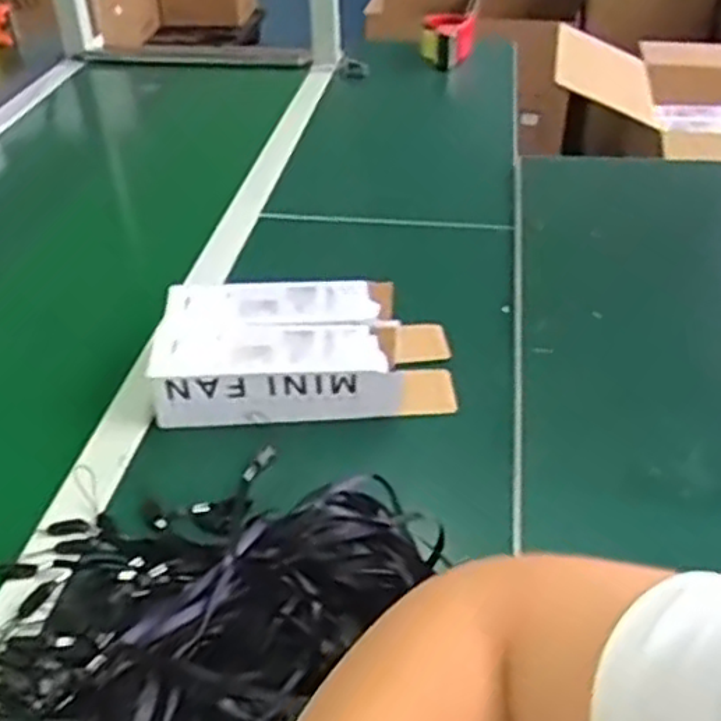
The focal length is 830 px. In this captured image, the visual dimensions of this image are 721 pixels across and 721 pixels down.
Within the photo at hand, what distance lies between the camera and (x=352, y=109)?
4.703 feet

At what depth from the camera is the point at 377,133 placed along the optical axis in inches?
56.93

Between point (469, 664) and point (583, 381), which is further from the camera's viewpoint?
point (583, 381)

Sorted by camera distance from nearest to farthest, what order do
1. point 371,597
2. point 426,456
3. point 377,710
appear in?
1. point 377,710
2. point 371,597
3. point 426,456

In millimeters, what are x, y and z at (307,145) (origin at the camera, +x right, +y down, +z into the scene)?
(-92, -370, 1451)

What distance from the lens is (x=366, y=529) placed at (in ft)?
1.727

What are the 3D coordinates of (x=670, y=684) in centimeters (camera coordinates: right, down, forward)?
(9.5, 10.0, 25.5)

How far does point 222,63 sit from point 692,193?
0.901 meters

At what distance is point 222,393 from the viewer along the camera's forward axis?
0.659 meters

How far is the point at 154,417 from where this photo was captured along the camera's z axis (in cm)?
66.2

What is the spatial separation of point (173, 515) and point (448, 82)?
3.514ft

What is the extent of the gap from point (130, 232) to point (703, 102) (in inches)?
45.61

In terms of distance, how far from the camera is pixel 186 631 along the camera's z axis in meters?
0.480

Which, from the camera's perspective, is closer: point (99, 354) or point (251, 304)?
point (251, 304)

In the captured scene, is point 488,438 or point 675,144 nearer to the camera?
point 488,438

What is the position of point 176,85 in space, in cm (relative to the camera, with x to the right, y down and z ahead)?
(-34.9, -52.0, 159.1)

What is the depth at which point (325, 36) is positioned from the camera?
4.893ft

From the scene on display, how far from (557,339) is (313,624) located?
386 mm

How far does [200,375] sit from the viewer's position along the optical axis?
65.0 centimetres

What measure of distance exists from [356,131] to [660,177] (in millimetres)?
572

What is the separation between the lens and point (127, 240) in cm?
177.9

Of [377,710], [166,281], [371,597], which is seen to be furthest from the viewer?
[166,281]

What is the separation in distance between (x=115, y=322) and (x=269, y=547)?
1.417 meters
